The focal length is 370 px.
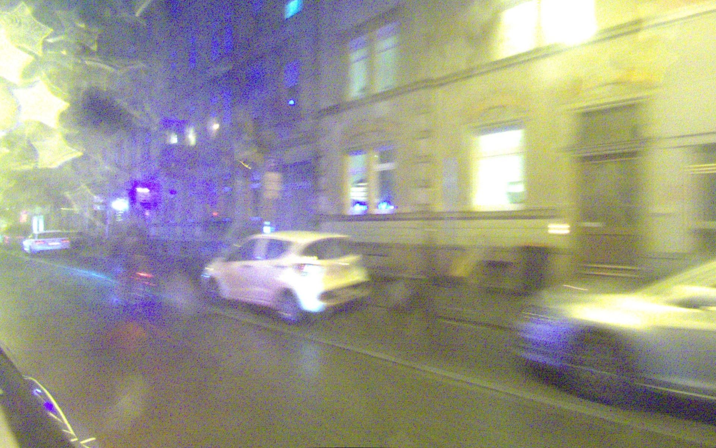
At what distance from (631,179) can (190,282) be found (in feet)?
35.9

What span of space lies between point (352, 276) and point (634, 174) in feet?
18.6

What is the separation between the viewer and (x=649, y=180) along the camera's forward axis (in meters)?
6.86

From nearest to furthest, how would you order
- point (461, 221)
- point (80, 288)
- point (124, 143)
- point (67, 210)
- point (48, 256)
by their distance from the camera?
point (461, 221), point (80, 288), point (48, 256), point (124, 143), point (67, 210)

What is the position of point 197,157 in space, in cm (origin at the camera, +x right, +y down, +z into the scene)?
(-755, -308, 1818)

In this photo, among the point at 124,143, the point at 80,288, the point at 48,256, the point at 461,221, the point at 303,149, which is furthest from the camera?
the point at 124,143

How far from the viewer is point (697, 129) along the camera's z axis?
6.35 m

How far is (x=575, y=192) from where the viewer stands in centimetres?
756

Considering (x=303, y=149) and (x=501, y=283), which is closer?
(x=501, y=283)

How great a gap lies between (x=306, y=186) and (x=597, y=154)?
8760 millimetres

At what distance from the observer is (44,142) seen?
41972mm

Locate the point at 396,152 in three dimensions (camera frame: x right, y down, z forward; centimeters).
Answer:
(121, -186, 1019)

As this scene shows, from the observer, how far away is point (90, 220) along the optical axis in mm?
30007

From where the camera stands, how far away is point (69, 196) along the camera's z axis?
104 ft

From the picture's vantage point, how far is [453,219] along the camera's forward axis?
9.15 m

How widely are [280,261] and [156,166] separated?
18517 millimetres

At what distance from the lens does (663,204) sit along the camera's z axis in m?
6.61

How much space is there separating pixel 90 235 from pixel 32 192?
88.1 feet

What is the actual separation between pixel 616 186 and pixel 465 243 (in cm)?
322

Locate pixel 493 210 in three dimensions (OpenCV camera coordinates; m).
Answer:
(3.33, -0.27, 8.79)

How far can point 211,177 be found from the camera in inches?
681

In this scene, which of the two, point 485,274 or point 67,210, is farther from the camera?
point 67,210
